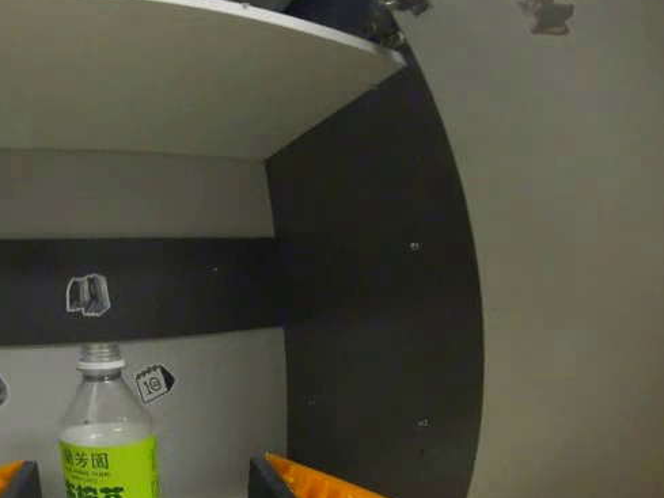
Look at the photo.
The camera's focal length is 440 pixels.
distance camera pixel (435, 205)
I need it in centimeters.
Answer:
about 34.3 cm
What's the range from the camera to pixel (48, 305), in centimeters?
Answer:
about 32.5 cm
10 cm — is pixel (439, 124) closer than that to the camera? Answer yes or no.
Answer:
no
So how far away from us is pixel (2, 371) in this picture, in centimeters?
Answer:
about 28.6 cm
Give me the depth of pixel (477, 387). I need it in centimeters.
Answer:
about 30.2 cm
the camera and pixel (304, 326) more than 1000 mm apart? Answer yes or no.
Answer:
no
